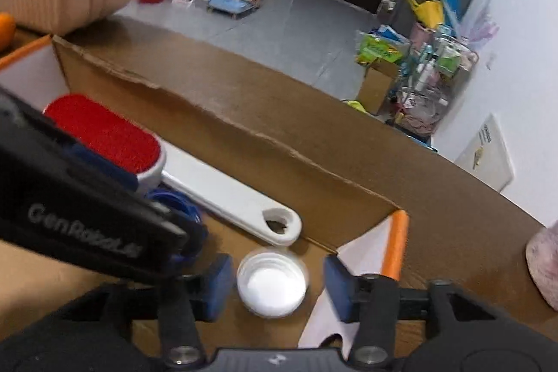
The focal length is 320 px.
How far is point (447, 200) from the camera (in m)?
0.319
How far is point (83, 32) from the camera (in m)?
0.360
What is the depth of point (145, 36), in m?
0.384
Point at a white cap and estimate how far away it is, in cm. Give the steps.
Position in the image: (272, 283)
Endpoints: (272, 249), (272, 318)
Size in the image = 318 - 249 = 69 px
Actual size ~ 4.2 cm
Depth = focal length * actual size / size in the image = 320 * 4.2 / 69 = 19.5 cm
